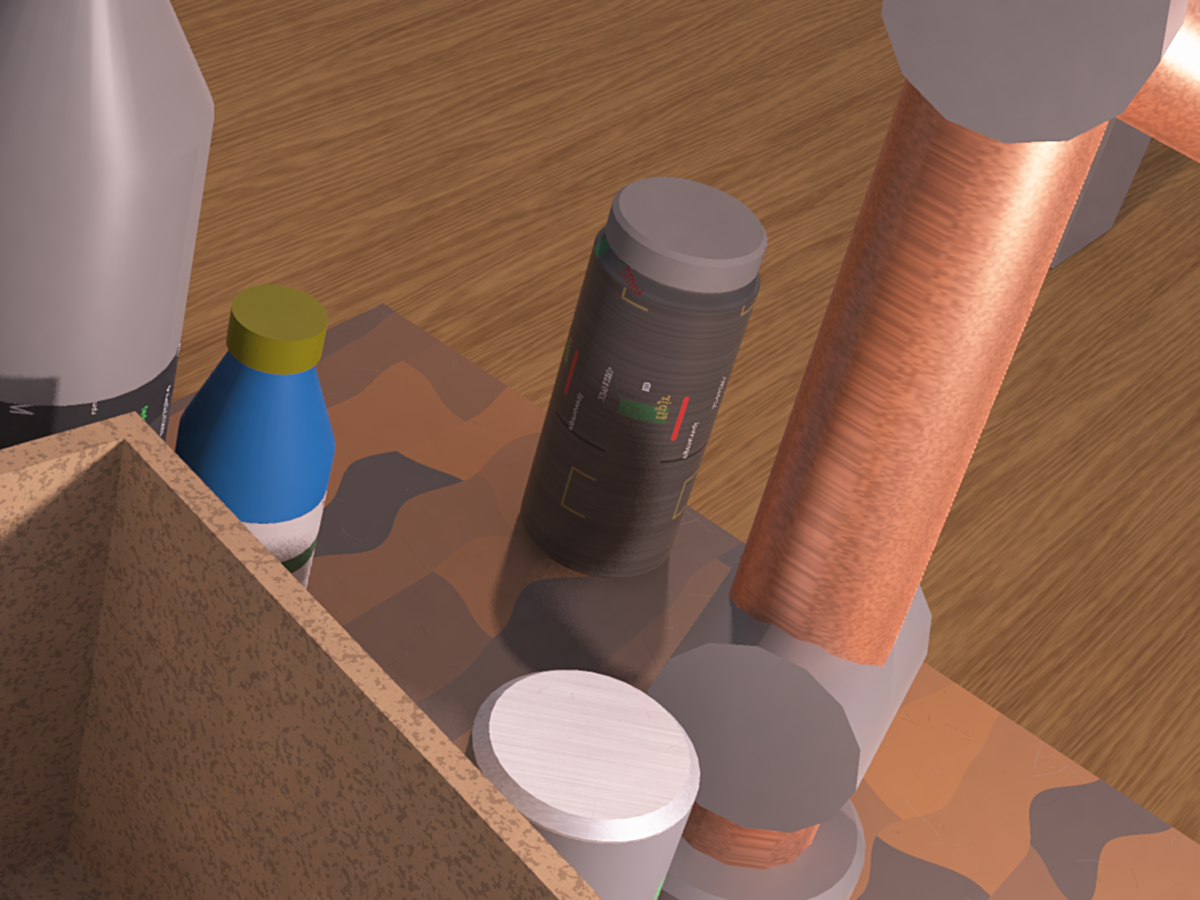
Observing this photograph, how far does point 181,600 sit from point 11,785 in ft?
0.338

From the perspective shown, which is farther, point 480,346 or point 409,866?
point 480,346

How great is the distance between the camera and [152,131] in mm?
584

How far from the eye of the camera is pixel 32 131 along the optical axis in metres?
0.569

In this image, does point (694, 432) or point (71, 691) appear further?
point (694, 432)

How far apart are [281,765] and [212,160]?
82.84 inches

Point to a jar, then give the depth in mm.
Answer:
[642, 375], 798 mm

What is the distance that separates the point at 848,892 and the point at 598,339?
0.221 meters

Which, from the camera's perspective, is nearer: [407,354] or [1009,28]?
[1009,28]

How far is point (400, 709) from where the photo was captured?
0.534 metres

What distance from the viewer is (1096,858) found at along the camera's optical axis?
0.803 m

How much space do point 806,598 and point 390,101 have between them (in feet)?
7.403

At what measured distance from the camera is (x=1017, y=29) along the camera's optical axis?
522 mm

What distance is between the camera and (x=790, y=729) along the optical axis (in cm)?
65.4

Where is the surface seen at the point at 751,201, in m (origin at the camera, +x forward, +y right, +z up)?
(2.836, 0.198, 0.324)

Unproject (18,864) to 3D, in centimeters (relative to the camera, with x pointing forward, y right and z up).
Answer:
(67.5, -18.1, -12.9)

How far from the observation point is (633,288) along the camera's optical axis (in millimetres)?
782

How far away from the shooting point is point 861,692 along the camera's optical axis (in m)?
0.654
